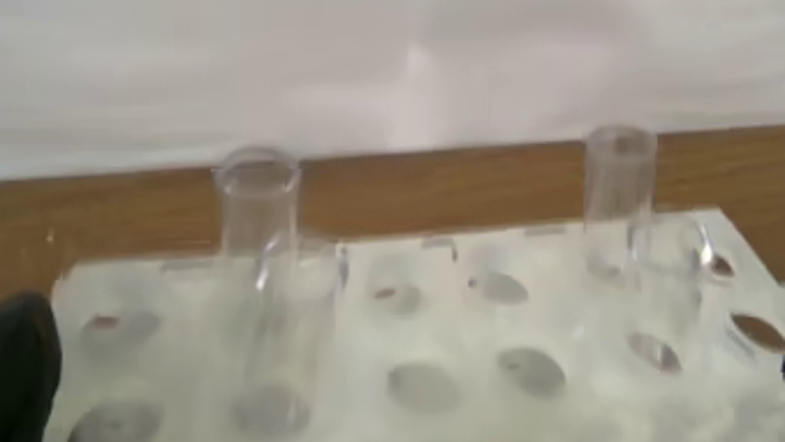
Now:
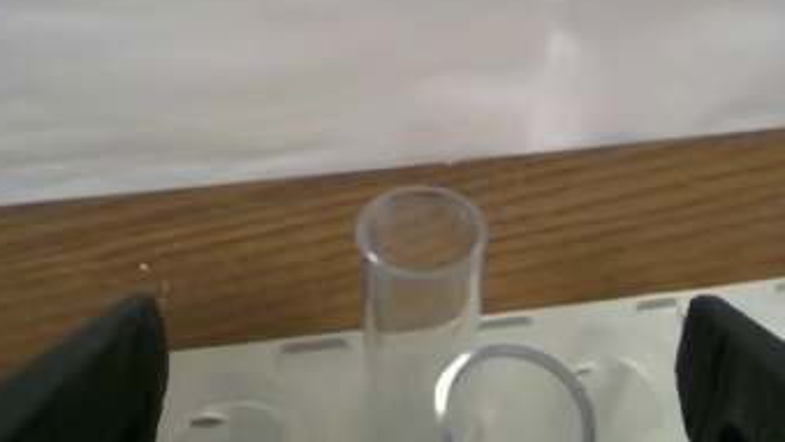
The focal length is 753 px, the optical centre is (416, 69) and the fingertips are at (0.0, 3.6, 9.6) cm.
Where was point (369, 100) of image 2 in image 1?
[251, 102]
